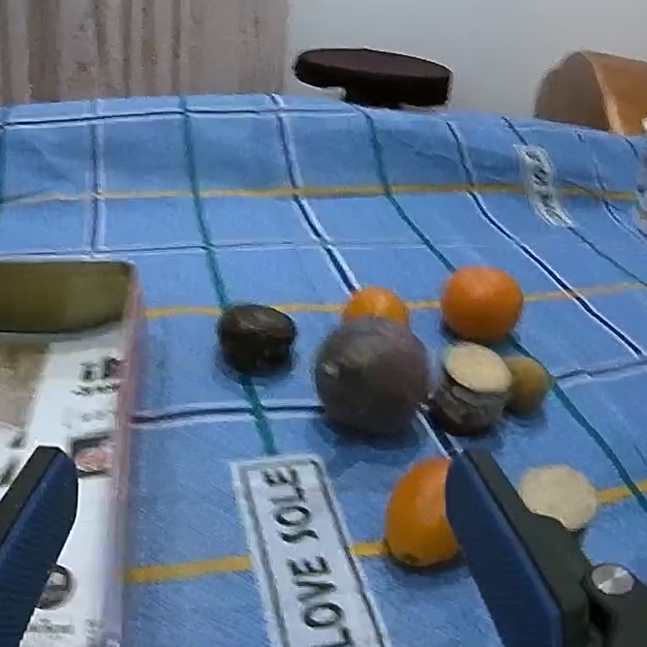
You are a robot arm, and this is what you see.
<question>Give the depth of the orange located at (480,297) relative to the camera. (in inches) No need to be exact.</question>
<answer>12 in.</answer>
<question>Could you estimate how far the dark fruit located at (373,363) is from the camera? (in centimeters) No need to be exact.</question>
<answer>23 cm.</answer>
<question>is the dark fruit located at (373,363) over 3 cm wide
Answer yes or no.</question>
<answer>Yes.</answer>
